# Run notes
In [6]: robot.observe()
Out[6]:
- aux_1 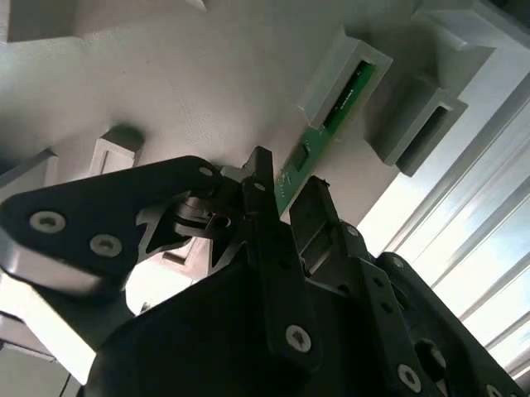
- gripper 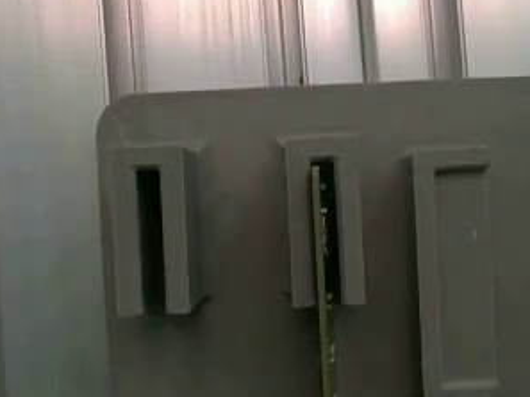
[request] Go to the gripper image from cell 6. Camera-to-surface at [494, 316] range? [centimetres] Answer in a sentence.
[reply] The surface at [494, 316] is at a depth of 16.6cm.
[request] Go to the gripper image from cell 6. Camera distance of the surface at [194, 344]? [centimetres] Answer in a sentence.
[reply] The surface at [194, 344] lies at roughly 16.8cm from the camera.
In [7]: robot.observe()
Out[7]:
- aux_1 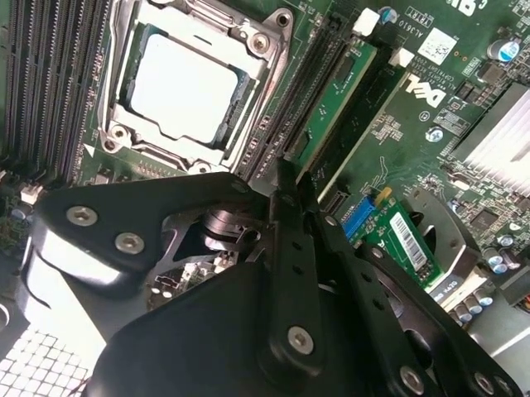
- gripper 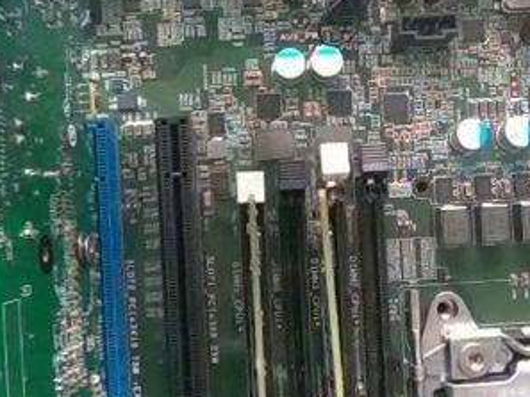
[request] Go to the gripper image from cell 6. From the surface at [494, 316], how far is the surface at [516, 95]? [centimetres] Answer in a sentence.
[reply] Taking depth into account, the surface at [494, 316] and the surface at [516, 95] are 5.3cm apart.
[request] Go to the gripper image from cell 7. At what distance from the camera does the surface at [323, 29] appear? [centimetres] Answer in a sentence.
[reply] The range from the camera to the surface at [323, 29] is 18.7cm.
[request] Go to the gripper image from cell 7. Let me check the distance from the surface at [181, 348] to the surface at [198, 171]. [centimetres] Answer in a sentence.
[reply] The distance separating the surface at [181, 348] and the surface at [198, 171] is roughly 4.6cm.
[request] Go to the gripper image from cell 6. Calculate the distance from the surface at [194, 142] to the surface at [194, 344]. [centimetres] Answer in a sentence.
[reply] Taking depth into account, the surface at [194, 142] and the surface at [194, 344] are 4.8cm apart.
